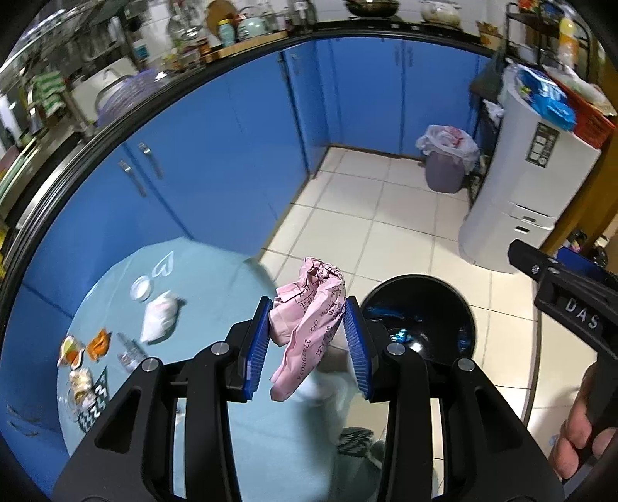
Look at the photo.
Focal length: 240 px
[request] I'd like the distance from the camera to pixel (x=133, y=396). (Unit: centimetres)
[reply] 4.7
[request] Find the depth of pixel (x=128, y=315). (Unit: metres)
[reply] 0.282
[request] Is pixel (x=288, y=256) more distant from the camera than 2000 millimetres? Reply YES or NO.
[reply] NO
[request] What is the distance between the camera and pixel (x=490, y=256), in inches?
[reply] 30.3
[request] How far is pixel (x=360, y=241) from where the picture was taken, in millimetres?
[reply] 1016
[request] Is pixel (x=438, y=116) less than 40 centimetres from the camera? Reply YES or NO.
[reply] NO
